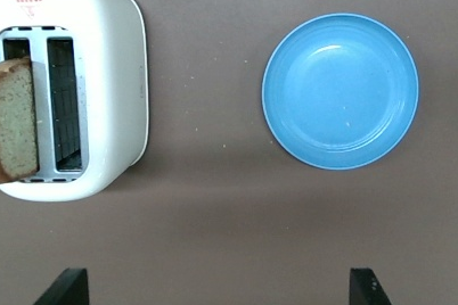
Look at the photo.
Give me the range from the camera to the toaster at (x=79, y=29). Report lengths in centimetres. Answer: 40.9 centimetres.
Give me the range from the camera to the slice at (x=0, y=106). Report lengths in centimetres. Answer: 36.6 centimetres.
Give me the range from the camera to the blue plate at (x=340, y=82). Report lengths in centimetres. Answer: 57.1 centimetres.
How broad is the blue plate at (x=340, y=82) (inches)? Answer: 7.7 inches.
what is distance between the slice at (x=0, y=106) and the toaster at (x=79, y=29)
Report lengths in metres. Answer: 0.098 metres.
